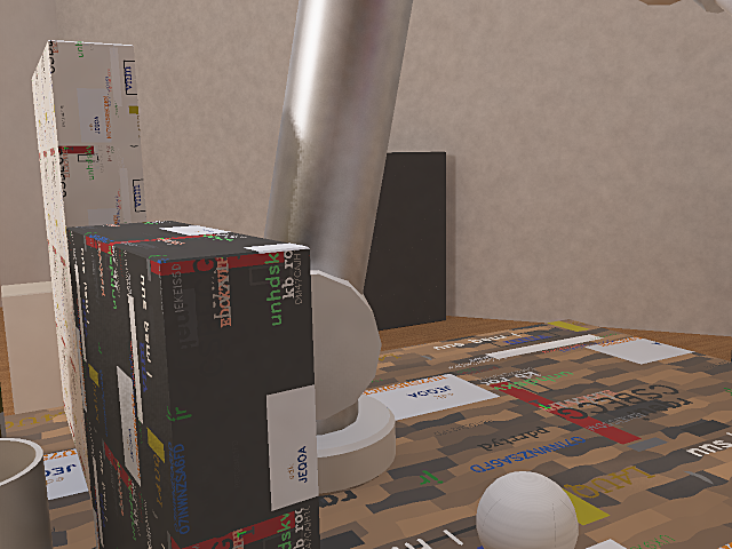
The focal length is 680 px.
**Question:** From this vantage point, how far off is pixel (344, 451), in centimetres? A rough figure will do. Digits only.
**Answer:** 48

**Question:** How far is pixel (84, 122) from pixel (54, 201), in centimetres? A rough figure will do. Digits only.
**Answer:** 10

**Question:** Report the point-to-point distance between pixel (388, 128) and pixel (80, 300). Answer in centimetres. A rough figure will do. Digits only.
**Answer:** 25

**Question:** Depth to pixel (54, 201), please. Answer in centimetres. A rough figure will do. Digits only.
**Answer:** 51

**Question:** What's the distance from my viewpoint to pixel (261, 303), in centimetres? A rough figure will do. Digits only.
**Answer:** 25

